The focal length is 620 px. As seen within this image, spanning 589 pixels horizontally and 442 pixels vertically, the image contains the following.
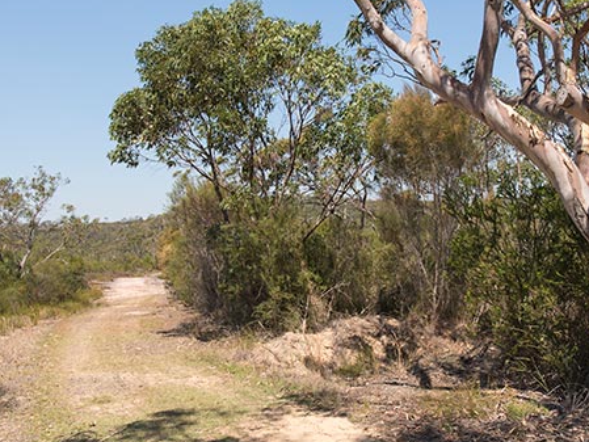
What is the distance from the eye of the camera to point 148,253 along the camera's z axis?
56.4 meters

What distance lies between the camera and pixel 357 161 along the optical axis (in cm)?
1246

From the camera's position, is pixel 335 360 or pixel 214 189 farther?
pixel 214 189

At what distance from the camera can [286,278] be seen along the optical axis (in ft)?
38.5

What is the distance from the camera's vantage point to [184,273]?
1788cm

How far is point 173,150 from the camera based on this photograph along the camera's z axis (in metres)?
13.5

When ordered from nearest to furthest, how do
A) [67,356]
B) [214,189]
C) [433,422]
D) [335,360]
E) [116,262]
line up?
[433,422], [335,360], [67,356], [214,189], [116,262]

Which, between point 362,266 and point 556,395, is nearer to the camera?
point 556,395

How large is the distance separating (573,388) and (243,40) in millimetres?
9505

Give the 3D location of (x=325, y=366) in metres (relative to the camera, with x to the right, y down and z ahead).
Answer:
(0.49, 2.26, 9.46)

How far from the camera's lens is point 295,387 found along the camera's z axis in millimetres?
8206

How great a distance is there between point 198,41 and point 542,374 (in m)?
9.19

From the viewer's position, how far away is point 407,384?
7.93 m

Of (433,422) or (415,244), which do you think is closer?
(433,422)

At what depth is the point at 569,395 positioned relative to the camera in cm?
617

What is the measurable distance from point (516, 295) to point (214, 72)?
8212 millimetres

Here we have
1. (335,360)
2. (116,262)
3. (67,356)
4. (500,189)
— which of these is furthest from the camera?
(116,262)

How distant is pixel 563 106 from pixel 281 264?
8.02 metres

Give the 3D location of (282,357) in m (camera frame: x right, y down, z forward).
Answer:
(-0.18, 2.16, 9.68)

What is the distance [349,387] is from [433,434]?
7.89ft

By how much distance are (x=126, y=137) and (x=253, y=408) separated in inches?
322

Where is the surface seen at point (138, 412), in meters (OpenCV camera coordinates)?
(-1.86, 2.28, 7.31)

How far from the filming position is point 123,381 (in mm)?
9188
